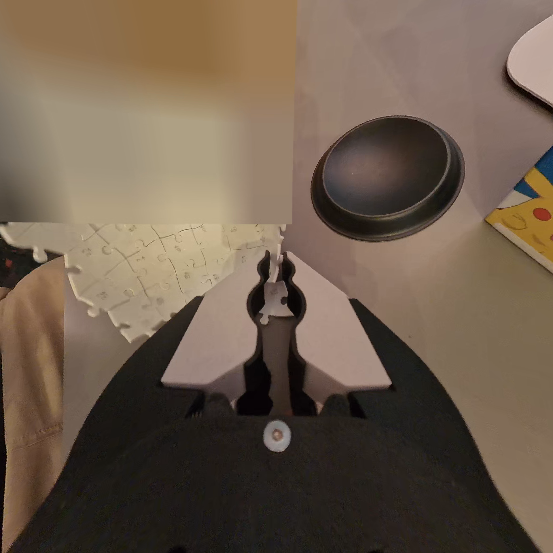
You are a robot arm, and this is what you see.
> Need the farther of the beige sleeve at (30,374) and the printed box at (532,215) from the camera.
Comparing how far the beige sleeve at (30,374) and the printed box at (532,215) are from the camera, the farther is the beige sleeve.
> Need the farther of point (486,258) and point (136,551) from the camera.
Comparing how far point (486,258) and point (136,551) are from the camera, the farther is point (486,258).
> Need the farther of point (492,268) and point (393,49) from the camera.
Comparing how far point (492,268) and point (393,49) are from the camera, the farther is point (393,49).
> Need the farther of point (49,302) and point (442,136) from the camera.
Comparing how far point (49,302) and point (442,136) are from the camera, the farther is point (49,302).
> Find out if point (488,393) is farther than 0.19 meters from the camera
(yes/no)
No.
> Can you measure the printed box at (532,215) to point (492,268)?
From the printed box at (532,215) to point (492,268) it is 0.03 meters.
